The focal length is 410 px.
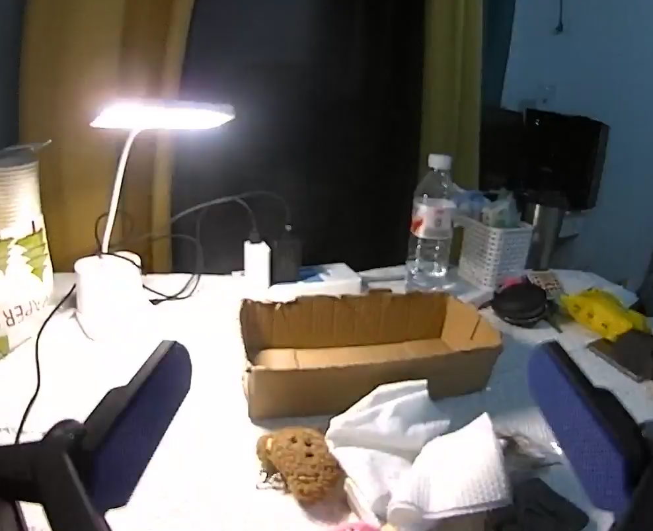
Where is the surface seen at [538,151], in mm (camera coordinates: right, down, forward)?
(1071, -566, 1790)

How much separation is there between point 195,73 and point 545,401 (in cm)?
90.3

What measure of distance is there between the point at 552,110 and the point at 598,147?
0.438m

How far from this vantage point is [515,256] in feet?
2.135

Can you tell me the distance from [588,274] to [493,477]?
56.0 centimetres

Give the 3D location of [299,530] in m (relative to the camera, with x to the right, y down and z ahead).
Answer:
(-0.023, 0.192, 0.249)

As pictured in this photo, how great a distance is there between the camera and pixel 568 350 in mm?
481

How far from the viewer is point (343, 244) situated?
1.186 m

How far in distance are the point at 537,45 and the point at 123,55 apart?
2.232 meters

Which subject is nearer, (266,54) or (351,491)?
(351,491)

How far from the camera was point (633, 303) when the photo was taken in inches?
22.09

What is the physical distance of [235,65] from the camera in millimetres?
839

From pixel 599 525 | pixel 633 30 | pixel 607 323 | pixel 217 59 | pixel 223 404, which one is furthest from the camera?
pixel 633 30

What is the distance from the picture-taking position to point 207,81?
816 millimetres

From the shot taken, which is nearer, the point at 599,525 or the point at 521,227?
the point at 599,525

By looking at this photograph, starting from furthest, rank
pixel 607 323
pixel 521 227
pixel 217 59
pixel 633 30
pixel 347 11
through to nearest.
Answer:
pixel 633 30, pixel 347 11, pixel 217 59, pixel 521 227, pixel 607 323

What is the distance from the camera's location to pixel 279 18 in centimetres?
85.8

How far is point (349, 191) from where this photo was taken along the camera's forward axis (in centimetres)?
114.5

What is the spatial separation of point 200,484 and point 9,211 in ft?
1.100

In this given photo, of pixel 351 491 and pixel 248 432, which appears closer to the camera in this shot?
pixel 351 491

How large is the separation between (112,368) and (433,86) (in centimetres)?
107.2

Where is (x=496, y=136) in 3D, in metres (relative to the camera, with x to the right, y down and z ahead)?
(0.778, -0.584, 1.675)

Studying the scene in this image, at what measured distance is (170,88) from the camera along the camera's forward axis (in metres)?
0.583
